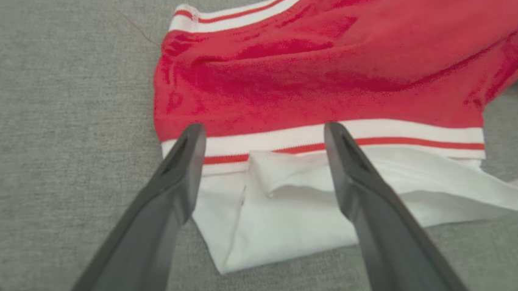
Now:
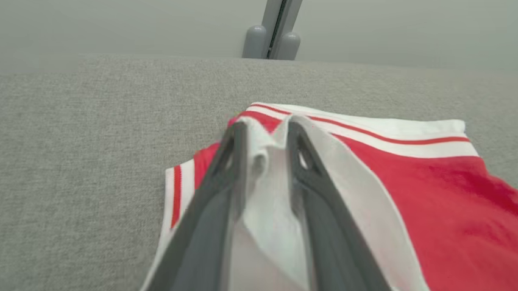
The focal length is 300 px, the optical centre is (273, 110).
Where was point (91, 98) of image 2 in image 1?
out of view
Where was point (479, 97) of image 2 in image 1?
out of view
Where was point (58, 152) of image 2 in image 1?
out of view
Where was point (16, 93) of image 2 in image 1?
out of view
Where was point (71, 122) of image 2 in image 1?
out of view
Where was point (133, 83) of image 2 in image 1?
out of view
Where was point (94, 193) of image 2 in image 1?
out of view
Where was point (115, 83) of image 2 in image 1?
out of view
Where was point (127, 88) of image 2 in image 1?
out of view
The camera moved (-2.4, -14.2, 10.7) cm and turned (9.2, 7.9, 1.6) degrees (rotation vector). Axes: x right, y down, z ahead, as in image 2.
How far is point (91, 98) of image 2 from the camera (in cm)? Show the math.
In image 1: out of view, so can't triangulate
Estimated depth ≈ 19.7 cm
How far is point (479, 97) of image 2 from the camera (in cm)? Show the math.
In image 1: out of view, so can't triangulate
Estimated depth ≈ 32.5 cm
